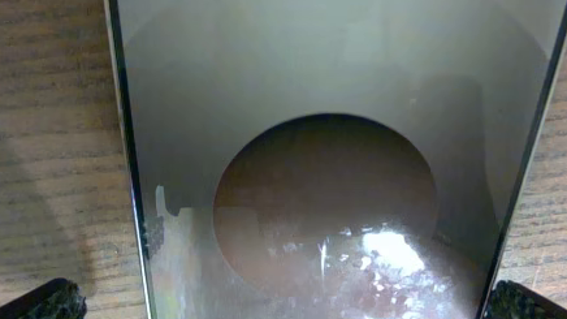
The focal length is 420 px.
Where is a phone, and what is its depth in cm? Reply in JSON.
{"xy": [334, 63], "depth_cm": 7.5}
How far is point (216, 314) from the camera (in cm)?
9.8
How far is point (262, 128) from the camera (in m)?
0.079
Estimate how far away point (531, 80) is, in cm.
7.8
